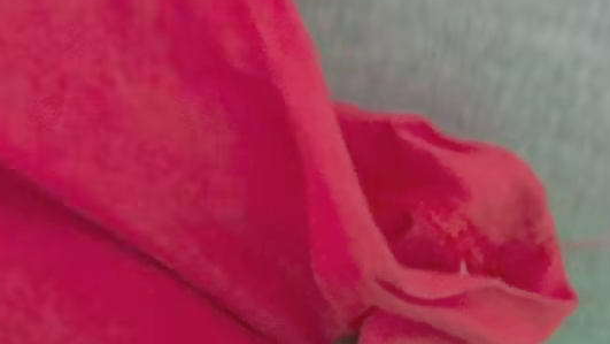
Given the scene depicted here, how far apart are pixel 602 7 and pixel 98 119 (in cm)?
9.3

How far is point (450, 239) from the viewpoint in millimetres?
98

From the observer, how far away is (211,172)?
0.11 m

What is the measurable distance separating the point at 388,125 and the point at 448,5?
2.5cm

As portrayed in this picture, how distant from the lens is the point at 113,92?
11.1cm

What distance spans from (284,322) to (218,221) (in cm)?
2.2

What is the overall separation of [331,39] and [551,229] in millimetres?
53

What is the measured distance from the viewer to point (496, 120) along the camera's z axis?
0.349ft

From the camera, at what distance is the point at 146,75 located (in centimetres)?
11.0

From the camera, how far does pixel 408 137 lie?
0.10m

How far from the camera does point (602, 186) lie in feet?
0.34

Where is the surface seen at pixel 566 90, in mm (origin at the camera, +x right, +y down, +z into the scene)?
(48, -15, 105)

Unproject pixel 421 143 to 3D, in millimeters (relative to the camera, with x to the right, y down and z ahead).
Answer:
(20, -5, 102)

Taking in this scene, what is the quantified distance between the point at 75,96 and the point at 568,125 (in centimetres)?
9.0

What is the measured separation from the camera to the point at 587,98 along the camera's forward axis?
105mm

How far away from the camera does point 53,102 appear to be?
0.365ft

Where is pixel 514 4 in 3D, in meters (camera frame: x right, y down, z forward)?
(0.038, -0.030, 0.108)
